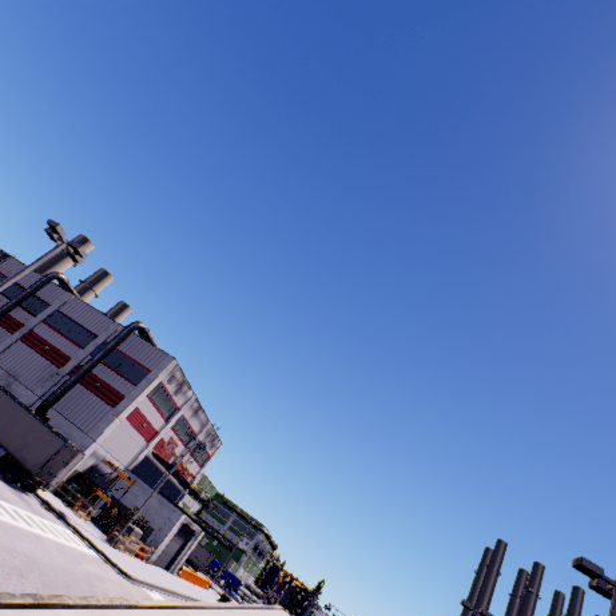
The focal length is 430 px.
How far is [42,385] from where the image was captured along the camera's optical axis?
43876 millimetres

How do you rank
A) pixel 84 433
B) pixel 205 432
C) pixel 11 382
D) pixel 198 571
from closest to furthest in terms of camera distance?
pixel 84 433 → pixel 11 382 → pixel 205 432 → pixel 198 571

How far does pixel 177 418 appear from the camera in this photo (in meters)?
50.4

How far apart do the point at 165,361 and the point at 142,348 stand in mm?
3381

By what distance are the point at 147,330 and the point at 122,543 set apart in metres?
20.3

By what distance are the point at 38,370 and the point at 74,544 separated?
75.5 feet

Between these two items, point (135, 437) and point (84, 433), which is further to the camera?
point (135, 437)

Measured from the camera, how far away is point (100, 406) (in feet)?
139

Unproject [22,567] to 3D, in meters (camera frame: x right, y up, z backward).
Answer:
(-10.96, -9.97, -17.51)

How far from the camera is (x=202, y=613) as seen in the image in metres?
3.64

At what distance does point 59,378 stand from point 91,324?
6.84m

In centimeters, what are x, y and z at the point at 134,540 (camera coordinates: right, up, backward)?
(-1465, -1971, -3798)

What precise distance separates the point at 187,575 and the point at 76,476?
20.7 m

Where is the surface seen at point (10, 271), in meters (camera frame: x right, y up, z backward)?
(-36.08, 4.45, -54.00)

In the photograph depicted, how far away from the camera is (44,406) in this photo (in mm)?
40737

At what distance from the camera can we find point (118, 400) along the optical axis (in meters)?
42.7

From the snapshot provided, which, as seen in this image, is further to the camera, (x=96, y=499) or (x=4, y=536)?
(x=96, y=499)

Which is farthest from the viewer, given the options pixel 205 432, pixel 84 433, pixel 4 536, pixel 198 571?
pixel 198 571

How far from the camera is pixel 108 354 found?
146ft

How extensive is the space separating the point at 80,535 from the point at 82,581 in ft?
36.8

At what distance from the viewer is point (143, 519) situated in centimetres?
4161

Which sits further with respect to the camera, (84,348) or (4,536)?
(84,348)

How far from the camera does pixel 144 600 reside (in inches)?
111
